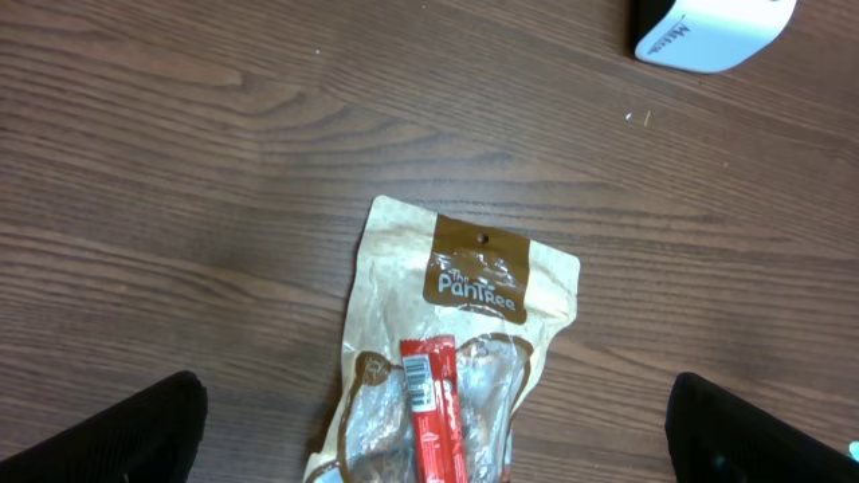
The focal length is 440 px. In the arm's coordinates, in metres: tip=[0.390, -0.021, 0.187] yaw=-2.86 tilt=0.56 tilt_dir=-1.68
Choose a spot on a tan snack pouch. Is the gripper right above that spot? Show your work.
Tan snack pouch: at (458, 279)
Spot straight below the gripper: (362, 315)
Error right in the image ≈ 0.060 m
Error up in the image ≈ 0.022 m
Image right, in the arm's axes = (cos(yaw), sin(yaw)) = (cos(-2.86), sin(-2.86)) = (-0.961, -0.278)
Image up, in the arm's axes = (-sin(yaw), cos(yaw)) = (0.278, -0.961)
Move = error right × image right + error up × image up = 0.060 × (-0.961, -0.278) + 0.022 × (0.278, -0.961) = (-0.052, -0.038) m
Target = tip + move = (0.390, -0.021) + (-0.052, -0.038) = (0.338, -0.059) m
Distance to move = √((-0.052)² + (-0.038)²) = 0.064 m
Lined up (within 0.02 m)? 0.064 ≥ 0.02, so no
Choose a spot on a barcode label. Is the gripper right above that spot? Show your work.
Barcode label: at (416, 362)
Spot straight below the gripper: (362, 315)
Error right in the image ≈ 0.032 m
Error up in the image ≈ -0.028 m
Image right, in the arm's axes = (cos(yaw), sin(yaw)) = (cos(-2.86), sin(-2.86)) = (-0.961, -0.278)
Image up, in the arm's axes = (-sin(yaw), cos(yaw)) = (0.278, -0.961)
Move = error right × image right + error up × image up = 0.032 × (-0.961, -0.278) + (-0.028) × (0.278, -0.961) = (-0.039, 0.018) m
Target = tip + move = (0.390, -0.021) + (-0.039, 0.018) = (0.351, -0.003) m
Distance to move = √((-0.039)² + 0.018²) = 0.043 m
Lined up (within 0.02 m)? 0.043 ≥ 0.02, so no
